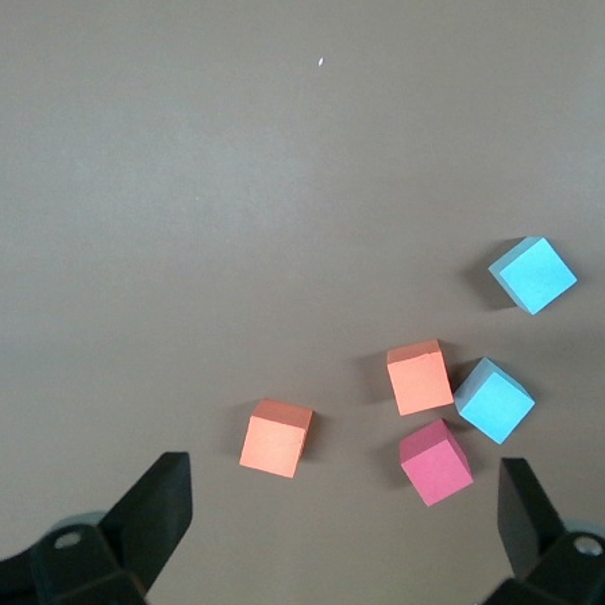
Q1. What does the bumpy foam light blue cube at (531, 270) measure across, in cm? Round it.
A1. 7 centimetres

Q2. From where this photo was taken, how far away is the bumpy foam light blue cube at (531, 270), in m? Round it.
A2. 0.54 metres

